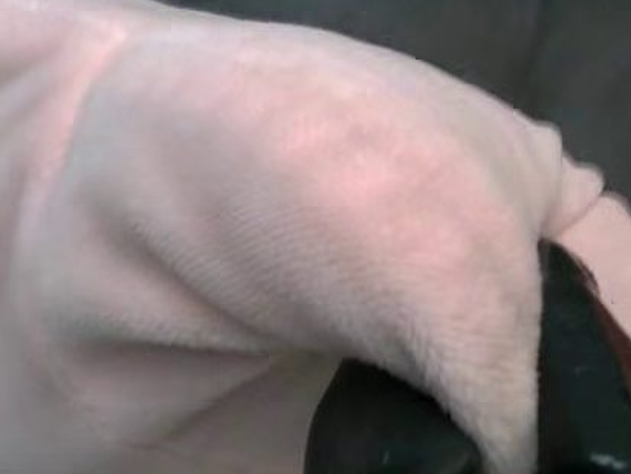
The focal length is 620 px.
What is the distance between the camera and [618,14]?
49.2 cm

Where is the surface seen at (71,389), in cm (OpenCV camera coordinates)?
(-3.5, 2.2, 8.9)

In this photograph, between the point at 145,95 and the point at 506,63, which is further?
the point at 506,63

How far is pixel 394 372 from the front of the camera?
0.058 meters

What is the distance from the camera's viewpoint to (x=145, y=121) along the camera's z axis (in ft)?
0.247

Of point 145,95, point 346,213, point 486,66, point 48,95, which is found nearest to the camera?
point 346,213

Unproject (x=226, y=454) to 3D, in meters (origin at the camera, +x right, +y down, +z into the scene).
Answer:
(-0.014, 0.033, 0.094)

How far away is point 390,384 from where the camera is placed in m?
0.062

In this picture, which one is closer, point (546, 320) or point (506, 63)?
point (546, 320)

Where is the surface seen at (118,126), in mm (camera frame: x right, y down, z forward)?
(-24, -14, 80)

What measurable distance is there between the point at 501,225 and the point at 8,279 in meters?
0.073

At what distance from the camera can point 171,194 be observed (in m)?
0.069

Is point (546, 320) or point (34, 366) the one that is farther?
point (34, 366)

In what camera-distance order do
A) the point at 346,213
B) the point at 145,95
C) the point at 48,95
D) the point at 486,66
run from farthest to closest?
1. the point at 486,66
2. the point at 48,95
3. the point at 145,95
4. the point at 346,213

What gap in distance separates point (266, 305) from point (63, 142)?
50mm

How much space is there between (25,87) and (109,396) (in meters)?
0.054

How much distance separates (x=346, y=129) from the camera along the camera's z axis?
6.1 centimetres

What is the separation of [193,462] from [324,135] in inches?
2.34

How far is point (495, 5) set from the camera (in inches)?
20.58

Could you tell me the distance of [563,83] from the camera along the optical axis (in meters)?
0.476

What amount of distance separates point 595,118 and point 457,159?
1.480 feet

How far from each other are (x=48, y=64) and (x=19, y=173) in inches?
0.77

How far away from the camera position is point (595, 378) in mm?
54
